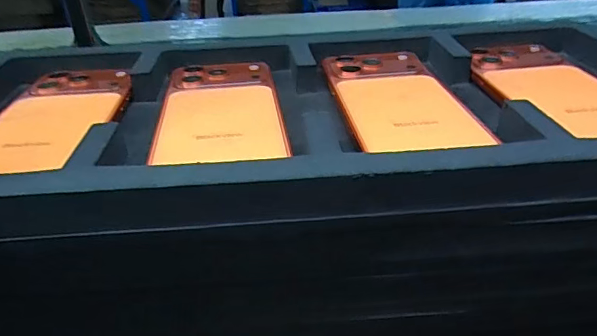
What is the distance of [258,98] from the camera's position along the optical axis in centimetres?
30.7

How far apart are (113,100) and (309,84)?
136 mm

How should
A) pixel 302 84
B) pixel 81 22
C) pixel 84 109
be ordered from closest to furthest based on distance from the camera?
pixel 84 109 < pixel 302 84 < pixel 81 22

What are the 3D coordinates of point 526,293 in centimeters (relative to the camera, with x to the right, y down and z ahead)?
(13.6, 7.4, 27.7)

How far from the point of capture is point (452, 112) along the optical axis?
280 mm

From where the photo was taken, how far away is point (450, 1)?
176.9 centimetres

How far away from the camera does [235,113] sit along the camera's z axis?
0.955 feet

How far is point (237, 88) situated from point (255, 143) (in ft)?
0.267

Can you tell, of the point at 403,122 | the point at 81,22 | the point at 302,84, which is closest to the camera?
the point at 403,122

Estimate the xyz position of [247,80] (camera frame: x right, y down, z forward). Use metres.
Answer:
(-0.037, -0.064, 0.339)

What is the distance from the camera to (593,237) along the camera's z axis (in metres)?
0.257

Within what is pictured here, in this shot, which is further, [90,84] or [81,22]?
[81,22]

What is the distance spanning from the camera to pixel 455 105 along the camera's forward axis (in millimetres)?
288

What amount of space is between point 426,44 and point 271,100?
0.151 metres

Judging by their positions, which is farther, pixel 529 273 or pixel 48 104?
pixel 48 104

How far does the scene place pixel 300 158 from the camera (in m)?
0.244

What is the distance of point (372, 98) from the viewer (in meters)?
0.301

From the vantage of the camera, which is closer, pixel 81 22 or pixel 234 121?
pixel 234 121

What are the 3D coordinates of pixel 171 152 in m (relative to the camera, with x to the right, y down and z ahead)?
(-0.068, -0.008, 0.248)

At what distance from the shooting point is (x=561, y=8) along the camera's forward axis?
4.758 ft

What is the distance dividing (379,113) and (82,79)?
0.222 metres

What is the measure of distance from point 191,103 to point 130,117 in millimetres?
43

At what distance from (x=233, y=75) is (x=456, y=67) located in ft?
0.536
